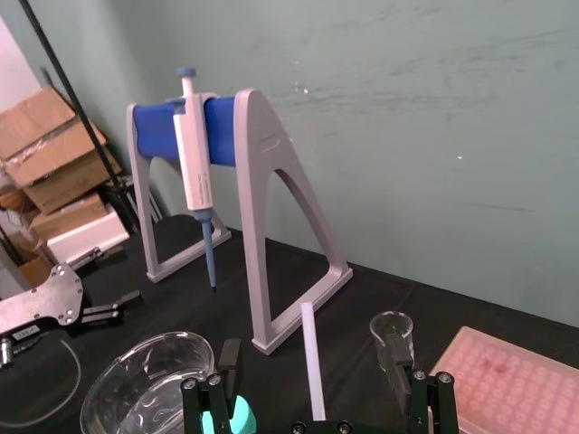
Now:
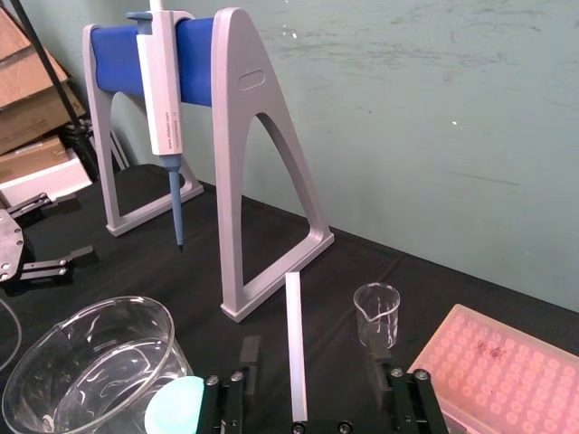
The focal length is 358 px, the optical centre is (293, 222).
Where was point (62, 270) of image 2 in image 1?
[115, 313]
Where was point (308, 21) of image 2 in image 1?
[316, 78]
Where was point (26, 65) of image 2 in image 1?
[72, 133]
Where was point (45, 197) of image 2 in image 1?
[98, 251]
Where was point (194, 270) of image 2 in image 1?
[226, 310]
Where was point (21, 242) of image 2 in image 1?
[81, 291]
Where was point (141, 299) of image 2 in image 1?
[185, 334]
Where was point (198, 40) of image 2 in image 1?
[223, 115]
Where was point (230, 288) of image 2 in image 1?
[259, 324]
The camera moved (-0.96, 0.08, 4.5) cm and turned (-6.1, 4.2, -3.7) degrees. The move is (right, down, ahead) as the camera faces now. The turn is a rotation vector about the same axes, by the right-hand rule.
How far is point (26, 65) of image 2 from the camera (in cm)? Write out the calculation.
Match in image 1: (72, 133)
Lens distortion: small
With the camera's turn undone = (72, 133) rotated by (6.1, -4.2, 3.7) degrees = (33, 69)
Shift in x = 33 - 26 = 7 px, too small to triangulate
Estimated depth ≈ 136.7 cm
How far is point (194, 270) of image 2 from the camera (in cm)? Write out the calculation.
Match in image 1: (226, 310)
Lens distortion: small
With the camera's turn undone = (226, 310) rotated by (6.1, -4.2, 3.7) degrees = (196, 266)
Shift in y = 266 - 270 = -4 px, too small to triangulate
Estimated depth ≈ 44.6 cm
